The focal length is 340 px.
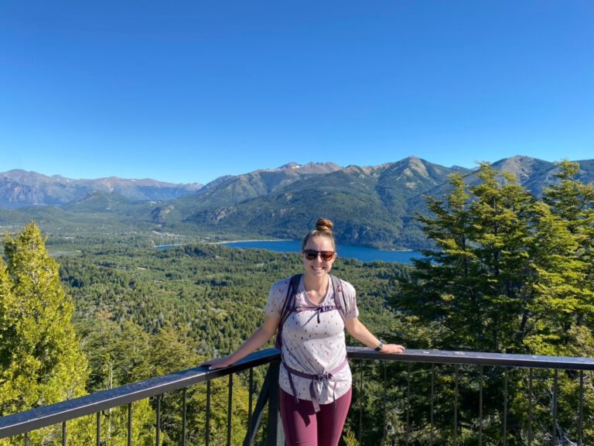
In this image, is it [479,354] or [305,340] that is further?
[479,354]

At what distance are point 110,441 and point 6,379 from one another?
3862 mm

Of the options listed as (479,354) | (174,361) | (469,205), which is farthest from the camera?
(174,361)

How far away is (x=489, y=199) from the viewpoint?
42.1 ft

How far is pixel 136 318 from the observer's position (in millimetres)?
59594

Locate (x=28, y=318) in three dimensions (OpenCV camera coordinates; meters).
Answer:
(-9.11, 3.24, 11.38)

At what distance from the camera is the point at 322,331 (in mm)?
1839

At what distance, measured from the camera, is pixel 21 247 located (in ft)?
39.9

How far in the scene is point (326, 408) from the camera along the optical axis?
1.88 m

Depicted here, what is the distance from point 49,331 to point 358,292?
198ft

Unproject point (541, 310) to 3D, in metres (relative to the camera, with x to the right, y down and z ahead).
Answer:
(7.41, 2.63, 10.16)

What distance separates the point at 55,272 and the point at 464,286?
49.0ft

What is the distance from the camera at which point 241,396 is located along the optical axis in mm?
19125

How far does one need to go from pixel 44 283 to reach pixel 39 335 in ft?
5.89

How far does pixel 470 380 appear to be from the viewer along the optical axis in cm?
1045

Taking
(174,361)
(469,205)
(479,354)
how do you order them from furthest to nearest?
(174,361), (469,205), (479,354)

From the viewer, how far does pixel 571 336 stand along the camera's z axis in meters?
10.1

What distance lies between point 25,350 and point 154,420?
721cm

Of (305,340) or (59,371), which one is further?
(59,371)

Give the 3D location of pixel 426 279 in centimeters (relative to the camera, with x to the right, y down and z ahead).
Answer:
(491, 215, 1273)

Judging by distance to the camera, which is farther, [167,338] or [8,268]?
[167,338]

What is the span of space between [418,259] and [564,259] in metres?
4.51

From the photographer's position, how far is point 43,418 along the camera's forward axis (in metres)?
1.32
